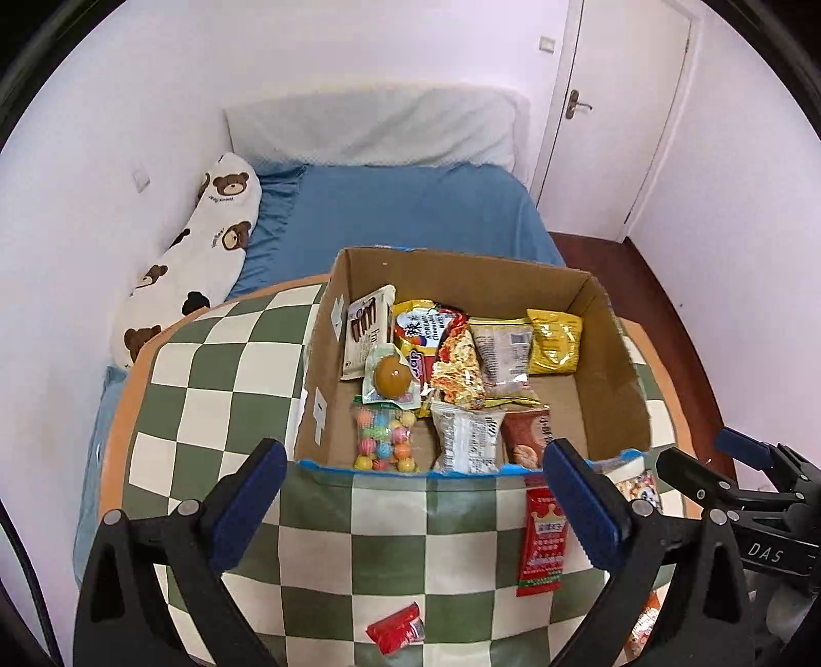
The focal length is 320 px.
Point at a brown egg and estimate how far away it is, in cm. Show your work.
Pixel: (391, 376)
Edge pixels: (378, 363), (405, 392)
Size in pixels = √((405 − 378)² + (392 − 363)²) = 40 px
Physical size ≈ 4.0 cm
Distance = focal length × physical size / size in pixels = 320 × 4.0 / 40 = 32.0 cm
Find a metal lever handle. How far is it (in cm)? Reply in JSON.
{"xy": [574, 102], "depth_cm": 113.2}
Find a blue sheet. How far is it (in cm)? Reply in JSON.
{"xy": [314, 212], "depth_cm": 114.3}
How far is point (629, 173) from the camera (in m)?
1.447
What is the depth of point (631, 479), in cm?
32.5
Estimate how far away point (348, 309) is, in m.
0.409
